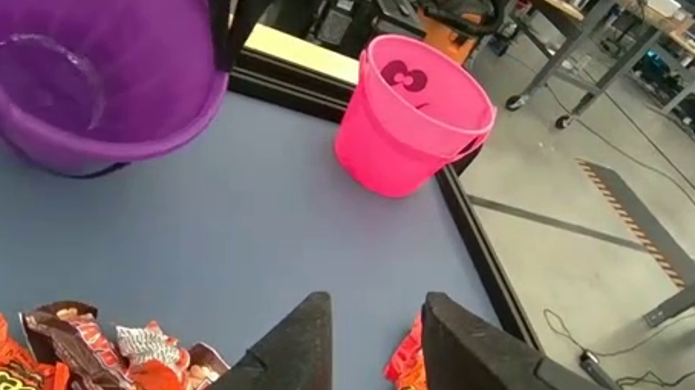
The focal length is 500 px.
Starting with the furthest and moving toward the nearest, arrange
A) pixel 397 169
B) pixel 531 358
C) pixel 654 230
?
pixel 654 230, pixel 397 169, pixel 531 358

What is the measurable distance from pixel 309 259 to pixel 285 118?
0.19 metres

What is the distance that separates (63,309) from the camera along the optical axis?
0.27m

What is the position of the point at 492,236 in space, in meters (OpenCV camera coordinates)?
(0.661, 0.192, 2.283)

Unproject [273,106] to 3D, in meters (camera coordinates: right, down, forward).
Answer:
(-0.083, -0.098, 0.553)

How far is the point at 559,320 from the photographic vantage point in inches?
81.37

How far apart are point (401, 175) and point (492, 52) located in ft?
14.18

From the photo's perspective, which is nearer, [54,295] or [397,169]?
[54,295]

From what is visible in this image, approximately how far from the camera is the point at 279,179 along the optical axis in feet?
1.54

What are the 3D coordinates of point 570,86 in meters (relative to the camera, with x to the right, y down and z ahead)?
(2.006, -0.974, 4.581)

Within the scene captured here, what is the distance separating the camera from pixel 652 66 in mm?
6070

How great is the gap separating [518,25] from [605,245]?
210.7 cm

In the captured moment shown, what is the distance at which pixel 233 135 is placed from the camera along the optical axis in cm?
48.2

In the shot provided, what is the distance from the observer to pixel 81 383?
244 millimetres

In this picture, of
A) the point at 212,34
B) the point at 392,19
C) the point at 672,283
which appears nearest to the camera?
the point at 212,34

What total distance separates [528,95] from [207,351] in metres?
3.73

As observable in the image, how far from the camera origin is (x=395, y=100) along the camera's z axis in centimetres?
45.0

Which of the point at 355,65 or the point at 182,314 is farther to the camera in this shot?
the point at 355,65

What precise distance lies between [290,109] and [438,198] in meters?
0.20

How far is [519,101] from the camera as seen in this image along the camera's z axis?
3.66 meters

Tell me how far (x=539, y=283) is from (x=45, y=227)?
217.9 centimetres

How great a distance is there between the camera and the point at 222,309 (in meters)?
0.34

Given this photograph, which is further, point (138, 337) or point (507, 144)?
point (507, 144)
